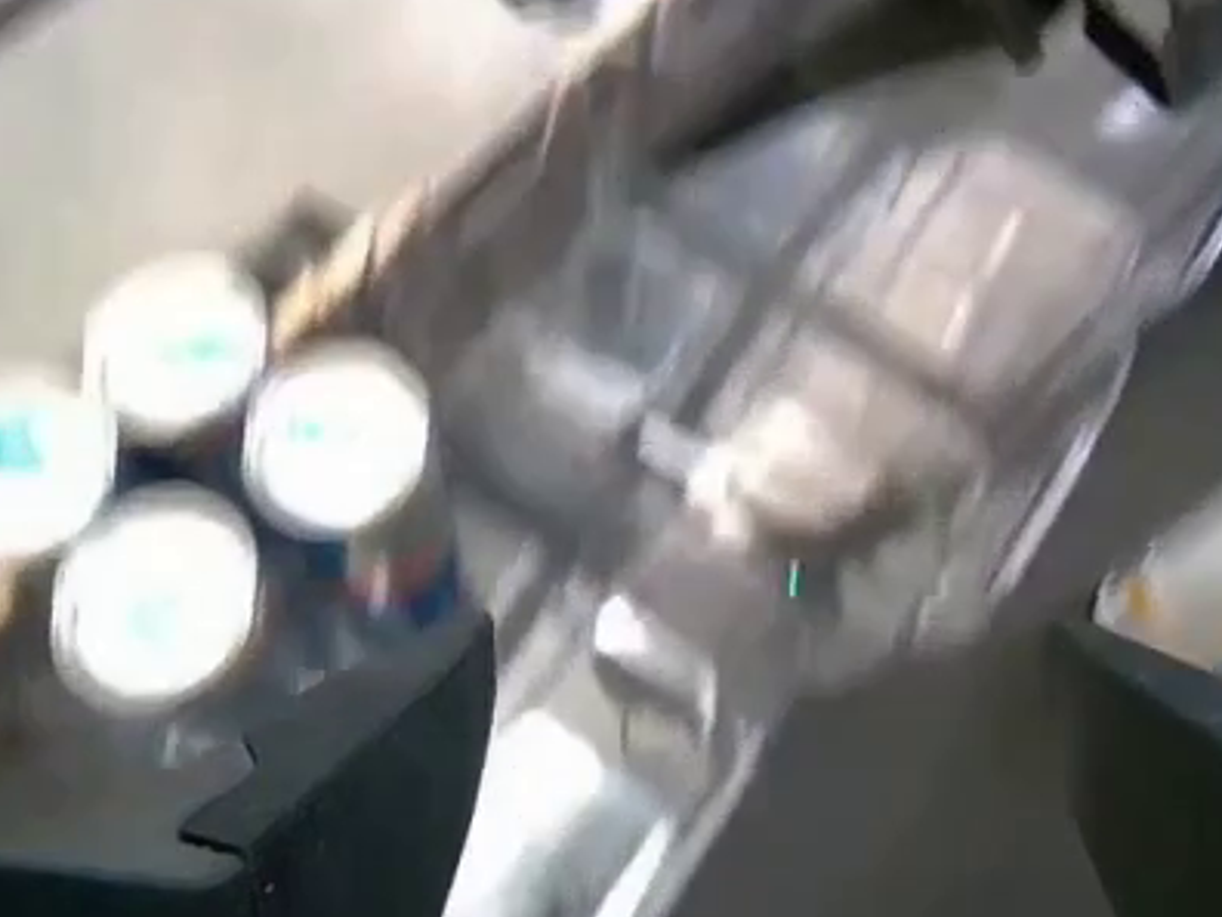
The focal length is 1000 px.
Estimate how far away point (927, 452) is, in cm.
47.1
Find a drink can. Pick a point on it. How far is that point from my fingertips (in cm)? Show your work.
Where the fingertips would meet: at (770, 670), depth ≈ 11.0 cm
Drink can: at (344, 480), depth ≈ 29.0 cm
Ahead = object depth − fingertip depth = 29.0 − 11.0 = 18.0 cm
Right of the fingertips ≈ -10.7 cm
Down from the fingertips ≈ -2.4 cm
Straight-line distance = √(ahead² + right² + down²) = √(18.0² + (-10.7)² + (-2.4)²) = 21.1 cm
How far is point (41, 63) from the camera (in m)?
1.563
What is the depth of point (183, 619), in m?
0.269
